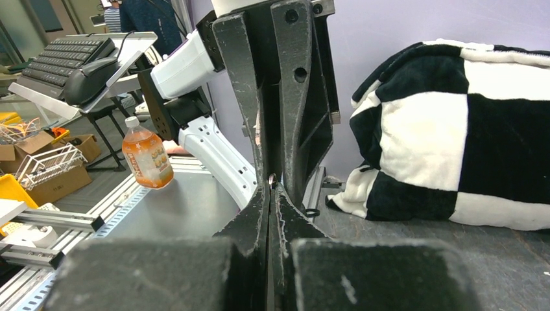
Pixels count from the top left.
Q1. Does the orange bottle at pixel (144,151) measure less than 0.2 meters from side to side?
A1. yes

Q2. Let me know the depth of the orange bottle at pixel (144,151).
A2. 71 centimeters

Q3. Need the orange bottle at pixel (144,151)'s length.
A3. 20 centimeters

